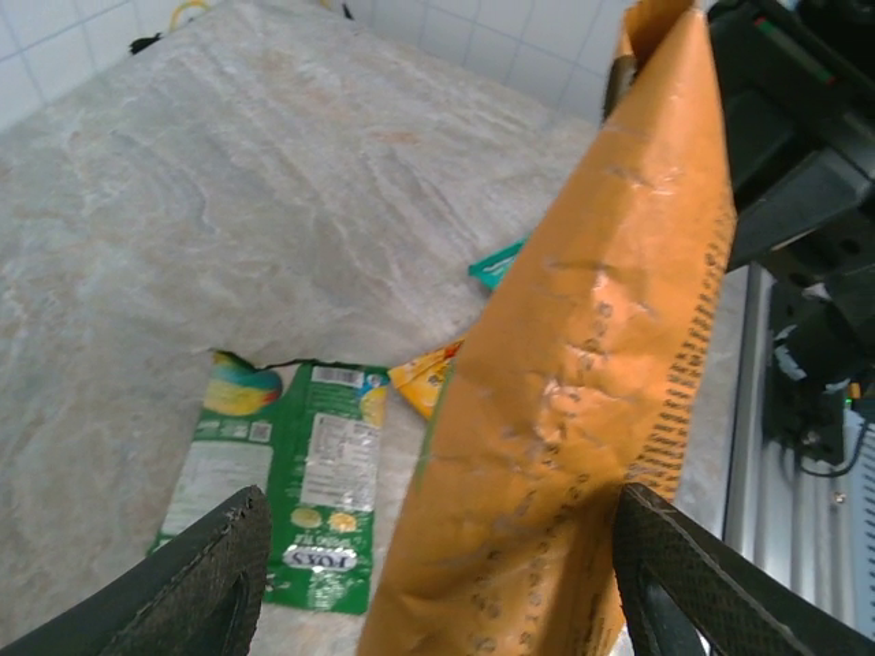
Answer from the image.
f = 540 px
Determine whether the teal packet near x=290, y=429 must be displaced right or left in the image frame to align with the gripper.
Right

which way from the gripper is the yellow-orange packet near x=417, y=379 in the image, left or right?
Left

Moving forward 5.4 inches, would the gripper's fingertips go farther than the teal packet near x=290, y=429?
No

